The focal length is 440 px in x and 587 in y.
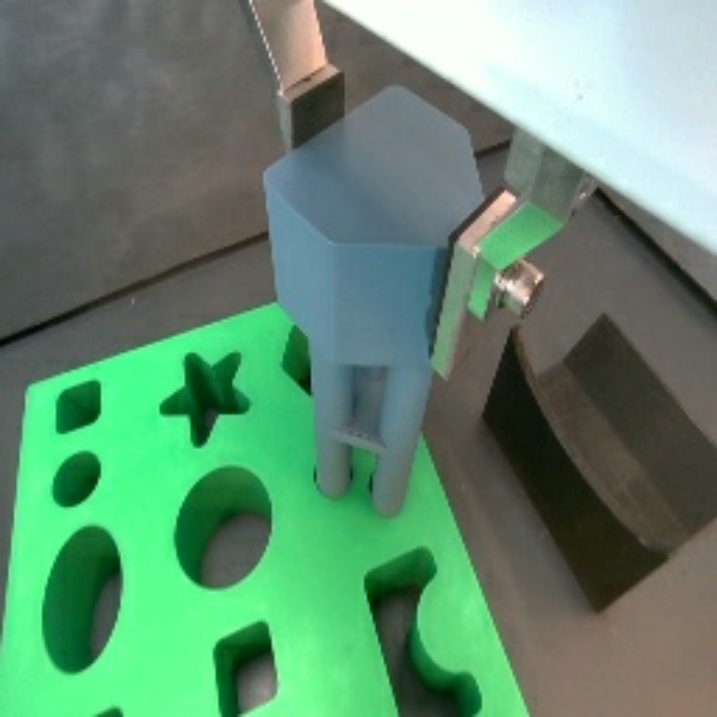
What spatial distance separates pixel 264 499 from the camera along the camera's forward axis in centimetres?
26.7

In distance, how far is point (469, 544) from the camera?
28.5 centimetres

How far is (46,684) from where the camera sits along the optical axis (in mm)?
204

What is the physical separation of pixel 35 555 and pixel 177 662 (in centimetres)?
9.4

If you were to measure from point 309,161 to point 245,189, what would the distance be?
0.279 meters

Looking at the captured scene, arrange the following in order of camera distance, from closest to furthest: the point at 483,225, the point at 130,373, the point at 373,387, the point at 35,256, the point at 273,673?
1. the point at 483,225
2. the point at 373,387
3. the point at 273,673
4. the point at 130,373
5. the point at 35,256

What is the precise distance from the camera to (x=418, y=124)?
15.8cm

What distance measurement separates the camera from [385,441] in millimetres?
209

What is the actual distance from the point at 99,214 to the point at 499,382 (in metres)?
0.339

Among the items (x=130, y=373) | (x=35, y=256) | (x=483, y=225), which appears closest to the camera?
(x=483, y=225)

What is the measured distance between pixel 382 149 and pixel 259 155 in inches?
11.23

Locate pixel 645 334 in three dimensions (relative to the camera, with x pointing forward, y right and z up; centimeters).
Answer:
(36.6, 24.9, 1.7)

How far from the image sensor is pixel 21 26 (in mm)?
338

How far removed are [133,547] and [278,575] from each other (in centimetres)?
8.0

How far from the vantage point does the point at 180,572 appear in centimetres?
22.8

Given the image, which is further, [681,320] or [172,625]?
[681,320]

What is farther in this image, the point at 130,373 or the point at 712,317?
the point at 712,317

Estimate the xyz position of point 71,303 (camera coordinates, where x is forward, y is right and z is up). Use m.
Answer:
(0.371, -0.237, 0.037)

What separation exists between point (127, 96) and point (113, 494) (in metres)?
0.259

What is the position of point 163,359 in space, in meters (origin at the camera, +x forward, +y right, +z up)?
(0.292, -0.124, 0.001)

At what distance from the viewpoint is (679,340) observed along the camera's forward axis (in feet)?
1.191

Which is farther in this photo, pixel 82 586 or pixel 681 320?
pixel 681 320

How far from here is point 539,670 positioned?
0.251 metres
